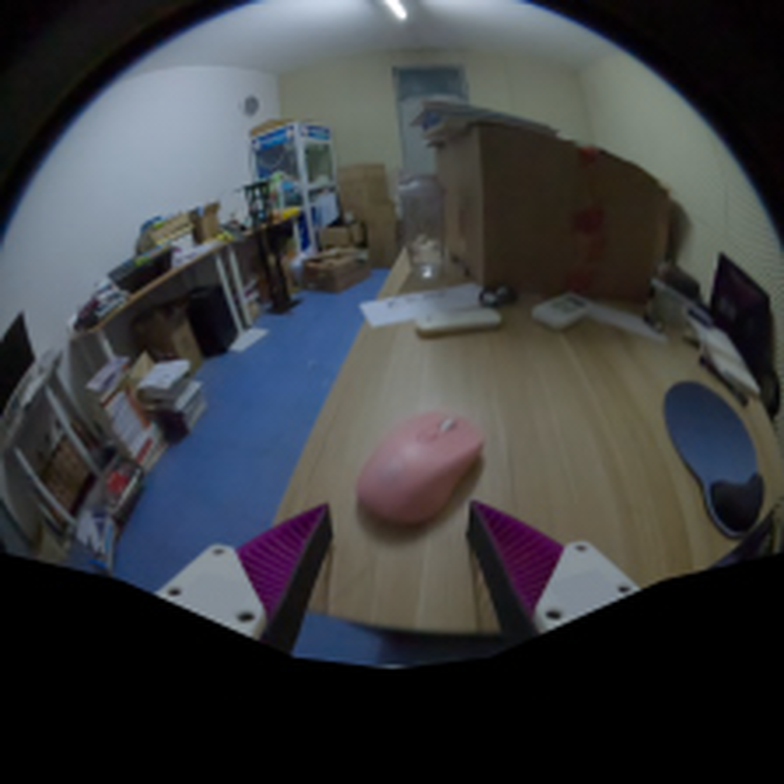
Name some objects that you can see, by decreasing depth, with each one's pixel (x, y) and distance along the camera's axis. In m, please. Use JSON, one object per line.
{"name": "large cardboard box", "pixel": [330, 236], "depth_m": 2.972}
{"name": "large cardboard box", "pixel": [383, 225], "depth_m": 2.912}
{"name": "large cardboard box", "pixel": [362, 187], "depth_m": 2.714}
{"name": "large cardboard box", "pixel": [334, 271], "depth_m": 2.524}
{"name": "black computer tower", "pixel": [215, 327], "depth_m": 1.832}
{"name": "large cardboard box", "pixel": [166, 334], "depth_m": 1.519}
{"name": "clear plastic bottle", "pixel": [421, 201], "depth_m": 0.490}
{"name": "white paper sheet", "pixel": [404, 306], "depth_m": 0.482}
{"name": "white calculator", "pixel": [565, 309], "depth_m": 0.409}
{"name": "white power strip", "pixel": [435, 323], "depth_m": 0.404}
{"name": "large cardboard box", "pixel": [530, 211], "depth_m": 0.403}
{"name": "pink computer mouse", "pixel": [418, 463], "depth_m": 0.201}

